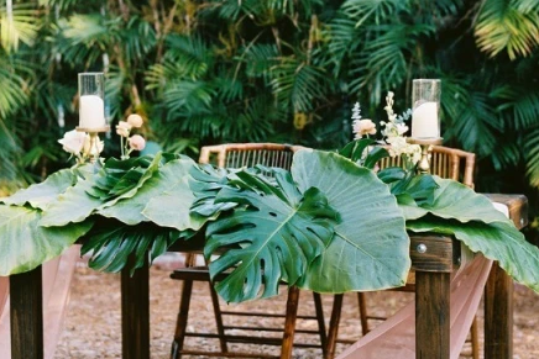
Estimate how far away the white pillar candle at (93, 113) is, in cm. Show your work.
Edges: (92, 94), (92, 132)
Physical size ≈ 12.1 cm
Apparent size = 132 - 94 = 38 px
Focal length ≈ 1070 px
Depth = focal length · physical size / apparent size = 1070 · 12.1 / 38 = 340.7 cm
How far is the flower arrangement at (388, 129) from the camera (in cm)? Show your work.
Edges: (390, 91), (390, 159)
Physical size ≈ 19.7 cm
Apparent size = 159 - 91 = 68 px
Depth = focal length · physical size / apparent size = 1070 · 19.7 / 68 = 310.0 cm
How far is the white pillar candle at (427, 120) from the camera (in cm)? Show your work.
Edges: (426, 101), (426, 141)
Physical size ≈ 11.3 cm
Apparent size = 141 - 101 = 40 px
Depth = focal length · physical size / apparent size = 1070 · 11.3 / 40 = 302.3 cm
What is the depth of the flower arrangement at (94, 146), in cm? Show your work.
Edges: (59, 142), (143, 120)
Physical size ≈ 28.3 cm
Apparent size = √((143 - 59)² + (142 - 120)²) = 87 px
Depth = focal length · physical size / apparent size = 1070 · 28.3 / 87 = 348.1 cm
